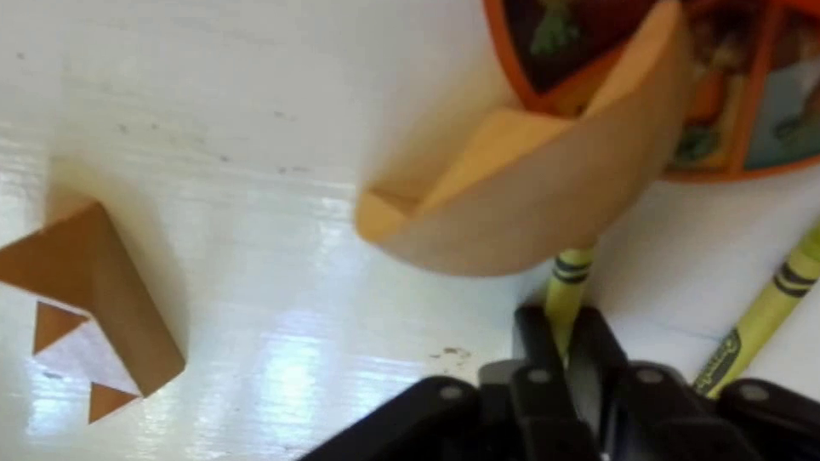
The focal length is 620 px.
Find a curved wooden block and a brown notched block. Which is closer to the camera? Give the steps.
Curved wooden block: at (549, 174), depth ≈ 10.2 cm
Brown notched block: at (102, 338), depth ≈ 14.3 cm
Compare the depths: 10.2 < 14.3
Answer: curved wooden block
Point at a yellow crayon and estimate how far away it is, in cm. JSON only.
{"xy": [817, 249], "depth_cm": 14.8}
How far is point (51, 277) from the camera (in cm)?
13.3
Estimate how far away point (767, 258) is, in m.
0.154
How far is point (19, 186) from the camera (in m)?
0.137
